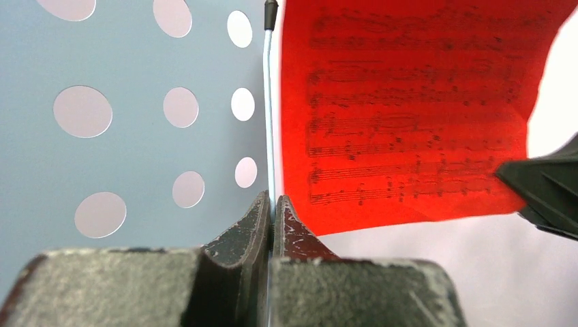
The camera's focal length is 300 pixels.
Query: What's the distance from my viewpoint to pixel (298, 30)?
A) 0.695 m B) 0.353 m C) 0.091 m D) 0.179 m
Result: D)
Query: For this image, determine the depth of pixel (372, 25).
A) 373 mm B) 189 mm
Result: B)
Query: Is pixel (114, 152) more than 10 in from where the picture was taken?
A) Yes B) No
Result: B)
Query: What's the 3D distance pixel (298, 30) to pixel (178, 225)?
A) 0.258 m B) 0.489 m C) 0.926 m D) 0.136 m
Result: D)
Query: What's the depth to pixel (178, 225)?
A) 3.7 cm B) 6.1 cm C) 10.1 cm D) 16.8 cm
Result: D)
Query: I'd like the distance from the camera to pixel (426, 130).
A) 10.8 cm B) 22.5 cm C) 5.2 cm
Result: B)
